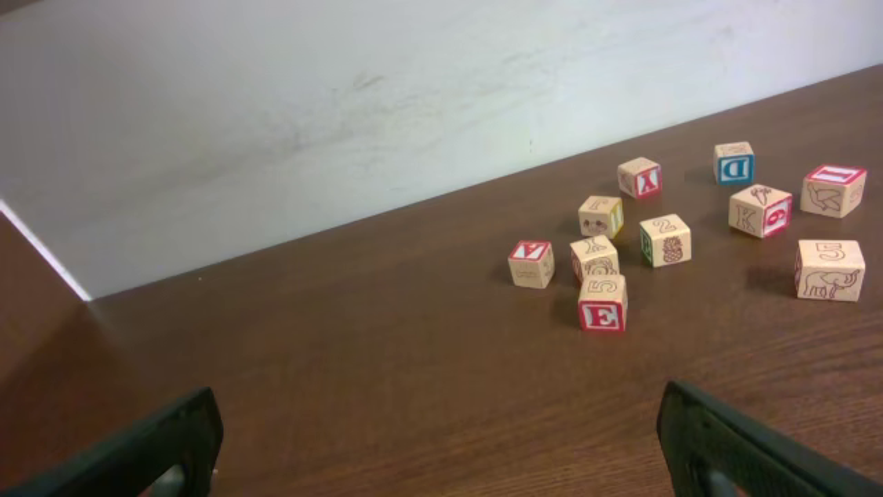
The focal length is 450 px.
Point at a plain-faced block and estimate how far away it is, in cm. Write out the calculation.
Pixel: (829, 267)
Edge pixels: (829, 240), (829, 298)
Apparent size = 298 - 240 = 58 px
Actual size ~ 3.9 cm
Depth = focal length * actual size / apparent size = 450 * 3.9 / 58 = 30.3 cm
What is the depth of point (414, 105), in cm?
57.7
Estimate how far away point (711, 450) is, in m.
0.077
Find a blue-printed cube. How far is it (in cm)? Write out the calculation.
Pixel: (734, 153)
Edge pixels: (733, 144), (733, 184)
Apparent size = 184 - 144 = 40 px
Actual size ~ 4.0 cm
Depth = focal length * actual size / apparent size = 450 * 4.0 / 40 = 45.0 cm
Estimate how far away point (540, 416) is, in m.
0.287
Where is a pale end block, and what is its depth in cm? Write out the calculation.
Pixel: (531, 257)
Edge pixels: (531, 240), (531, 286)
Apparent size = 286 - 240 = 46 px
Actual size ~ 4.1 cm
Depth = focal length * actual size / apparent size = 450 * 4.1 / 46 = 40.1 cm
